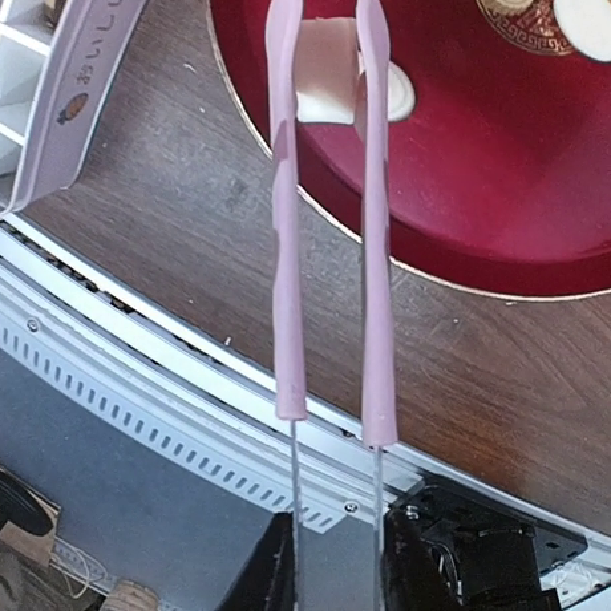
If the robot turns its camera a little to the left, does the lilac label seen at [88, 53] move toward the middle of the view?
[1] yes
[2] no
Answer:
[1]
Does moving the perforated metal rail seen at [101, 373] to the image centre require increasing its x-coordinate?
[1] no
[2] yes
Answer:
[2]
